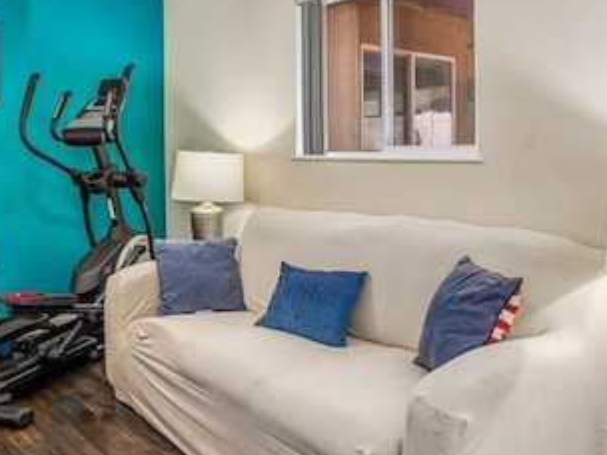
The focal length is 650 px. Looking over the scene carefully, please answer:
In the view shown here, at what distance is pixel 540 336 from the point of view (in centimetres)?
214

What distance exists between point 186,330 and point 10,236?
80.2 inches

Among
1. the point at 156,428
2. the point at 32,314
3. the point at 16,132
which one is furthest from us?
the point at 16,132

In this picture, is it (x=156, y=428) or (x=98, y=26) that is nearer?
(x=156, y=428)

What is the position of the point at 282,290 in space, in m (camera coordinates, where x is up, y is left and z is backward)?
(-0.27, 0.09, -2.86)

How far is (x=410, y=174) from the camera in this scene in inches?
121

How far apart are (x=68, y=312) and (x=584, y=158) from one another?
2.69m

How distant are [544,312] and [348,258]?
883mm

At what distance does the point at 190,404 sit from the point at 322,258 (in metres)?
0.83

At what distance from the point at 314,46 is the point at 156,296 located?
165 centimetres

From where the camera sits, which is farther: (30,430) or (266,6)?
(266,6)

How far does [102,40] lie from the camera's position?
4.46 meters

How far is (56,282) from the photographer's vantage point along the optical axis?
177 inches

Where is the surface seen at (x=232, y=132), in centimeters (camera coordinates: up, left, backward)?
(63, 47, -422)

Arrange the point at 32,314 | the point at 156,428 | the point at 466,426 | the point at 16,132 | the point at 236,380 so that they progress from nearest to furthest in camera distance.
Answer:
1. the point at 466,426
2. the point at 236,380
3. the point at 156,428
4. the point at 32,314
5. the point at 16,132

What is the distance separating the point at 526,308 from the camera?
7.43ft

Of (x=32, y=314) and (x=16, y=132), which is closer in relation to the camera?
(x=32, y=314)

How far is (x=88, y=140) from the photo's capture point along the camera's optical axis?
12.3 feet

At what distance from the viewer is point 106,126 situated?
3720 mm

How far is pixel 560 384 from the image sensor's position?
6.59ft

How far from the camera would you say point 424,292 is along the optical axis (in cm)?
254

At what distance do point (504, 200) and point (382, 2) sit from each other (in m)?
1.22

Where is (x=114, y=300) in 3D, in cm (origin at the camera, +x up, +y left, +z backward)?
(-34, 90, -316)
